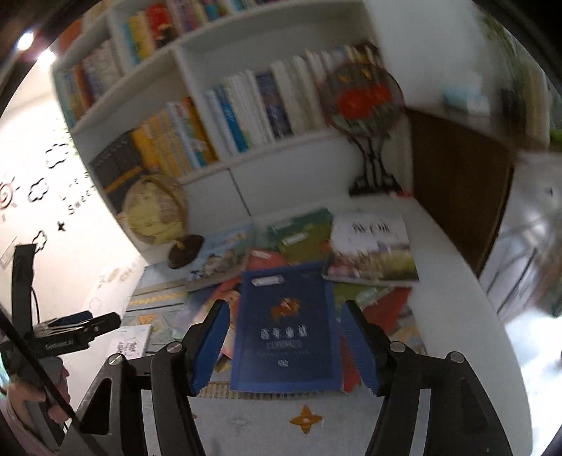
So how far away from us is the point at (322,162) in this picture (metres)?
Around 0.55 m.
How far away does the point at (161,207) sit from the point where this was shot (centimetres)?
Around 44 cm.
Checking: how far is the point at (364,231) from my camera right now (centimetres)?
Around 44 cm.
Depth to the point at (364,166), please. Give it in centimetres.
Around 52 cm.
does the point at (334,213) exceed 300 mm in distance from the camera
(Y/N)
Y.
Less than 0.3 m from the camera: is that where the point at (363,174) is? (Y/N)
N.
